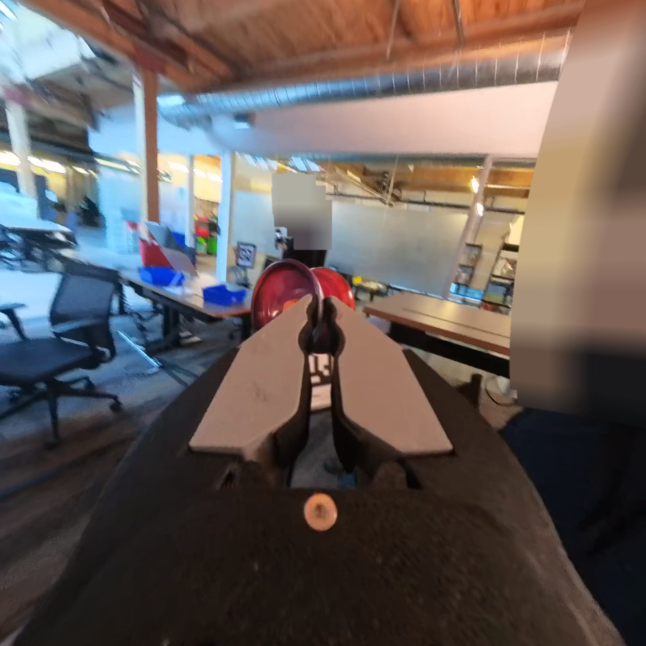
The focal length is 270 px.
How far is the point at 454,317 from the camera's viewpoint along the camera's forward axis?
4.424 feet

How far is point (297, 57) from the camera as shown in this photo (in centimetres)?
346.6

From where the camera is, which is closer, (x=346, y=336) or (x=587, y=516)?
(x=346, y=336)

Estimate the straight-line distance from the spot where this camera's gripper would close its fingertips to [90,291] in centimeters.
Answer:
230.1

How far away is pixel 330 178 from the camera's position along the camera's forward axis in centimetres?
486.6

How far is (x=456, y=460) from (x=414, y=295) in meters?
1.845

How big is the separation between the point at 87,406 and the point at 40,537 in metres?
0.938

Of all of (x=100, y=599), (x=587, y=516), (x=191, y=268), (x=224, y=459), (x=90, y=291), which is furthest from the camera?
(x=191, y=268)

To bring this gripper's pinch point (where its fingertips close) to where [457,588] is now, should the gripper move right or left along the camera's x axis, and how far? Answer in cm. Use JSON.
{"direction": "right", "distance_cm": 2.1}

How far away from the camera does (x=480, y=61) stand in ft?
6.137

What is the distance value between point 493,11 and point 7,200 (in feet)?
25.394

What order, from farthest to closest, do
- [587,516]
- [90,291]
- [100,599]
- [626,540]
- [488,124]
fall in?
[488,124] > [90,291] > [587,516] > [626,540] > [100,599]

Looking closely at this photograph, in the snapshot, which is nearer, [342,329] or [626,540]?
[342,329]

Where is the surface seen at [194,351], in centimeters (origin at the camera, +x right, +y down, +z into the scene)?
(-138.7, 30.6, 292.1)

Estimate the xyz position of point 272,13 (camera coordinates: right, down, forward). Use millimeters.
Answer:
(-520, -3197, 2803)

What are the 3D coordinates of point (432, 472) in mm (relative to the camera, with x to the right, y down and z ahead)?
(24, 33, 60)

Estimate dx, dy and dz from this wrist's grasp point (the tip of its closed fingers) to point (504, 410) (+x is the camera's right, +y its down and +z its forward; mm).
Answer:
(1804, 884, 2547)

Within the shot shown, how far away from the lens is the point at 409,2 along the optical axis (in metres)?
2.392

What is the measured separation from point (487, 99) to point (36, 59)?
22.098 ft

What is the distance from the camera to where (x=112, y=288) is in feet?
5.946

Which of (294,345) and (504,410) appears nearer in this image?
(294,345)

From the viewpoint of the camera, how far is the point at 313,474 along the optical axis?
1.695m

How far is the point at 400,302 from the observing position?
4.862 ft

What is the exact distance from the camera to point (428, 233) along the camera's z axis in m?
3.169

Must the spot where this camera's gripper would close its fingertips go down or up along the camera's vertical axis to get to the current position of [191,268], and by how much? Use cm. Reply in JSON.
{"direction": "up", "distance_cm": 42.0}

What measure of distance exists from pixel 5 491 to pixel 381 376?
2145 mm

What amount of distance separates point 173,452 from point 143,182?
455.5 centimetres
